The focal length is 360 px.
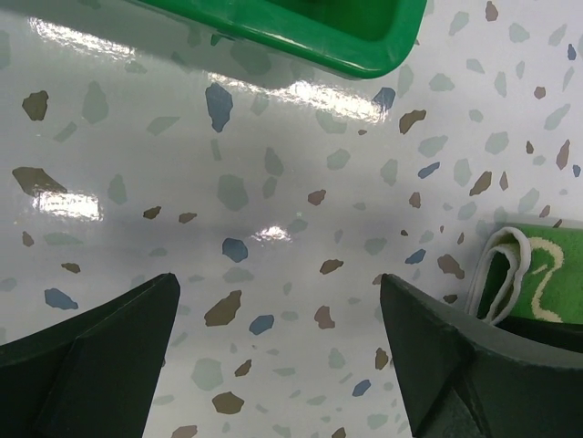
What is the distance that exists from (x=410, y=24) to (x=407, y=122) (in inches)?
3.42

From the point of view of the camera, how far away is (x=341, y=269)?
218 mm

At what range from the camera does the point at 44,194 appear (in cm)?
15.4

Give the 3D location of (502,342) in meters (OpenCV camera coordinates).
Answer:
(0.045, 0.027, 0.077)

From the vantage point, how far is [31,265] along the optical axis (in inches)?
6.33

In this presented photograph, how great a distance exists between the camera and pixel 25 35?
0.136 m

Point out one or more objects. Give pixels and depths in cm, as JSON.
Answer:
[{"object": "green towel", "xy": [537, 282], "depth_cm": 25.2}]

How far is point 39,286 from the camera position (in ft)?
0.541

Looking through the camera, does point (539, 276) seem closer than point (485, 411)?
No

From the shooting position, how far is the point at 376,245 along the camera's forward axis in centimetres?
22.1

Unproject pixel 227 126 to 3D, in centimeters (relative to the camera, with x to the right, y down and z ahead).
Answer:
(-3.4, -4.6, 17.1)

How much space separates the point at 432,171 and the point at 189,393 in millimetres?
199

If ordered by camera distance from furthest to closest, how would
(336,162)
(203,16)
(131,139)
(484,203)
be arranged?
(484,203) → (336,162) → (131,139) → (203,16)

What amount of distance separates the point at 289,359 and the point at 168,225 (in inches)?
4.52

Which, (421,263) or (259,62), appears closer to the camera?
(259,62)

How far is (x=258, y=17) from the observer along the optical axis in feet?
0.340

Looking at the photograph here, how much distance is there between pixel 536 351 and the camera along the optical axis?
0.070 m

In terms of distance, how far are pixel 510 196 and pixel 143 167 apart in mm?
236
